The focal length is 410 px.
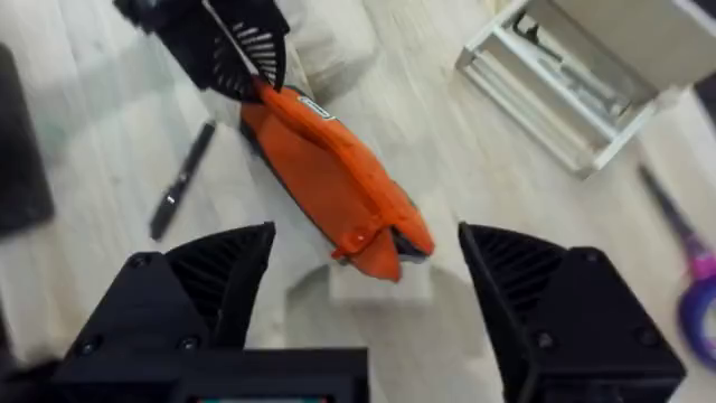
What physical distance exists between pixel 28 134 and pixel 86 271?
155 mm

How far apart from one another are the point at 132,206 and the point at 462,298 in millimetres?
349

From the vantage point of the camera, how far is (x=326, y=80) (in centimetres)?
45.2

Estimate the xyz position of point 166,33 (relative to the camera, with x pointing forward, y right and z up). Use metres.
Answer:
(0.288, -0.138, 0.114)

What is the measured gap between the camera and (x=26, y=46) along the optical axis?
17.50 inches

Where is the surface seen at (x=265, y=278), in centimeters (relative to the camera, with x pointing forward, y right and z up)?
(41.1, -9.7, -8.3)

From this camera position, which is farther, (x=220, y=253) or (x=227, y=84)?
(x=227, y=84)

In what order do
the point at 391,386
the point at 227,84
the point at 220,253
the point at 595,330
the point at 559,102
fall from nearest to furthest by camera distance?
the point at 595,330 → the point at 220,253 → the point at 227,84 → the point at 391,386 → the point at 559,102

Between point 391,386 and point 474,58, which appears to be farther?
point 474,58

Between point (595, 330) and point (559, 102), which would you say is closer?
point (595, 330)

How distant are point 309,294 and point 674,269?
37.8 cm

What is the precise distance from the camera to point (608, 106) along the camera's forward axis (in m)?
0.449

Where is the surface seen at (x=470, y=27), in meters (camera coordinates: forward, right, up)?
(0.472, 0.124, 0.194)

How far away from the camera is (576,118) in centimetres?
42.3

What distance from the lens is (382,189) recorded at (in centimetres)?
34.0

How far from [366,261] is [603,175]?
28.1 centimetres

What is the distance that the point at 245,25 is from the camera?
12.39 inches

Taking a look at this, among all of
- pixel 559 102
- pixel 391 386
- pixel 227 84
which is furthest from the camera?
pixel 559 102

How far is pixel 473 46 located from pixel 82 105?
16.43 inches

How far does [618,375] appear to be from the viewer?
0.098 meters

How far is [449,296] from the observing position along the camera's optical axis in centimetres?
41.2

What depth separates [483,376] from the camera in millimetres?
398

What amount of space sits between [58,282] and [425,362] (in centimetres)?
36.9
